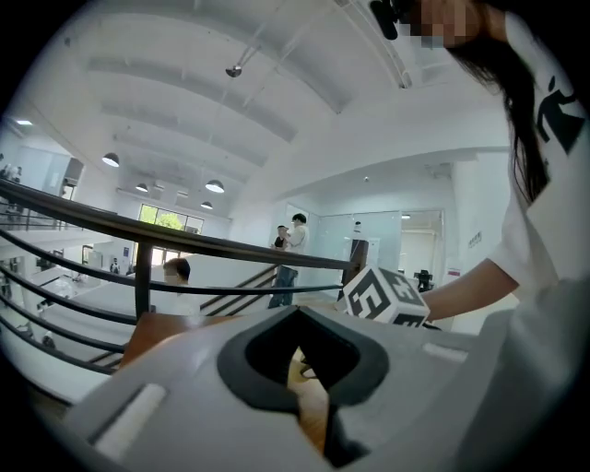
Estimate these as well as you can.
I need to know: is the spot at pixel (227, 141) nearer the camera than the spot at pixel (308, 206) is? Yes.
Which is the closer of the two, the spot at pixel (376, 255) or the spot at pixel (322, 213)? Answer in a sentence. Checking the spot at pixel (376, 255) against the spot at pixel (322, 213), the one with less depth is the spot at pixel (376, 255).
Can you see whether the spot at pixel (362, 262) or the spot at pixel (389, 188) is farther from the camera? Answer in a sentence. Checking the spot at pixel (362, 262) against the spot at pixel (389, 188), the farther from the camera turns out to be the spot at pixel (389, 188).
Straight-line distance, the spot at pixel (389, 188) to the spot at pixel (218, 283)? No need to be exact. Answer in a sentence. The 3D distance between the spot at pixel (389, 188) and the spot at pixel (218, 283) comes to 3.9 meters.
